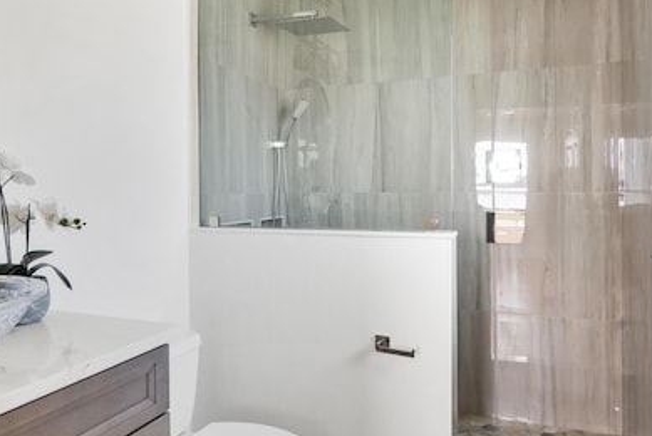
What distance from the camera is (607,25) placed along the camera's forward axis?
284cm

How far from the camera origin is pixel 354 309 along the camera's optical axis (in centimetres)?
224

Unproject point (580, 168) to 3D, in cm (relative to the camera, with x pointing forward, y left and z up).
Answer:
(289, -122, 24)

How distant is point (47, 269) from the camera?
5.56 feet

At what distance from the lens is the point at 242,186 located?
8.35 feet

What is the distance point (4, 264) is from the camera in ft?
4.83

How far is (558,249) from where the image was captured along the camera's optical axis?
294 cm

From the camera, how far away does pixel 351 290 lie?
7.34 feet

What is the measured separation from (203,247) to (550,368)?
71.8 inches

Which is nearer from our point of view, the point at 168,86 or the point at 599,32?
the point at 168,86

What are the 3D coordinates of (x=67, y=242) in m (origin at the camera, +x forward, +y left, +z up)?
(1.77, 0.81, -0.08)

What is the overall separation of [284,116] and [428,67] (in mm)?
630

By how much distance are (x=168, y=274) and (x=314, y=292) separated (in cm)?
59

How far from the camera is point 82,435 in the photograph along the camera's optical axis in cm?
104

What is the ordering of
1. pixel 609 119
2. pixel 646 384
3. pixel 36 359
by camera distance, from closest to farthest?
pixel 36 359 < pixel 646 384 < pixel 609 119

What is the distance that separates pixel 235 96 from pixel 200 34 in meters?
0.30

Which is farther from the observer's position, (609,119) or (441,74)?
(609,119)

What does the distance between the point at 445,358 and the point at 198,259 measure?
107cm

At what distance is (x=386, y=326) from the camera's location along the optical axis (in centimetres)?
219

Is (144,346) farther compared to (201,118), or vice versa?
(201,118)

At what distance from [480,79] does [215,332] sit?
5.99 ft

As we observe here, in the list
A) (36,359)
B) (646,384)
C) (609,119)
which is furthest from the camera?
(609,119)

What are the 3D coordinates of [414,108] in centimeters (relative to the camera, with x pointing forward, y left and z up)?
(233, -35, 43)
